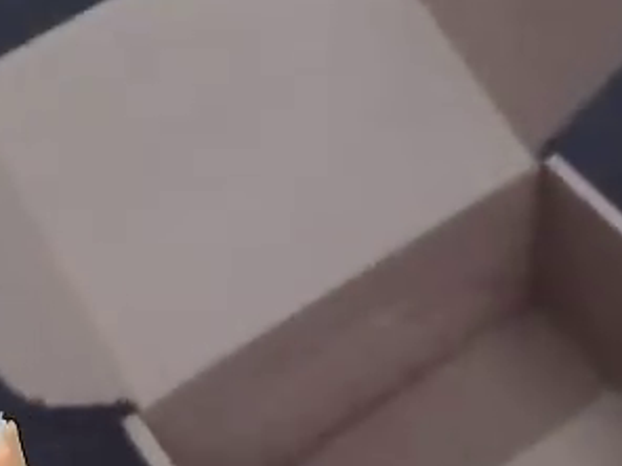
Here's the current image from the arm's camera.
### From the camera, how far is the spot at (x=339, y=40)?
40.6 cm

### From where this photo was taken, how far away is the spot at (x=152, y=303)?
36.9 cm

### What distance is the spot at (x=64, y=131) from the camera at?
37.9 cm

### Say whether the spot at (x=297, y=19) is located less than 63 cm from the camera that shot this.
yes

